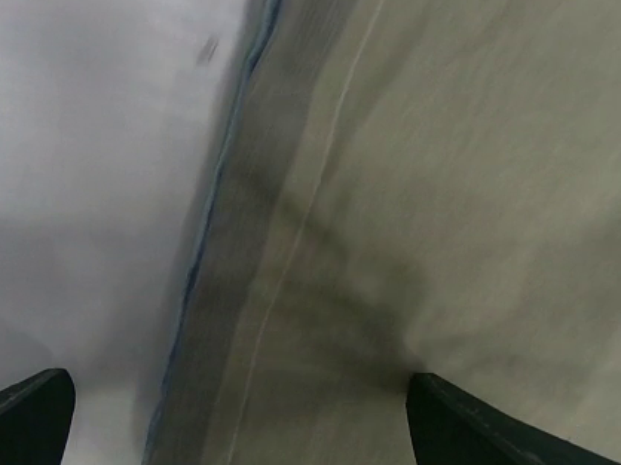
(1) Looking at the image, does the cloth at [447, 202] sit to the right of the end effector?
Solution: yes
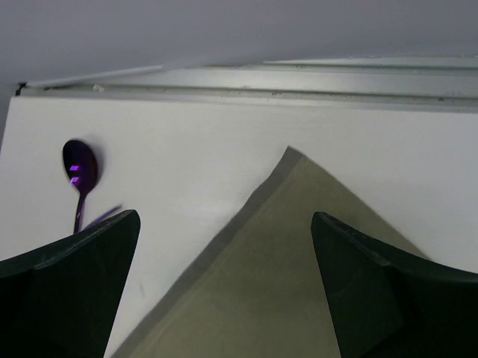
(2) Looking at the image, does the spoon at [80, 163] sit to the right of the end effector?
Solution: no
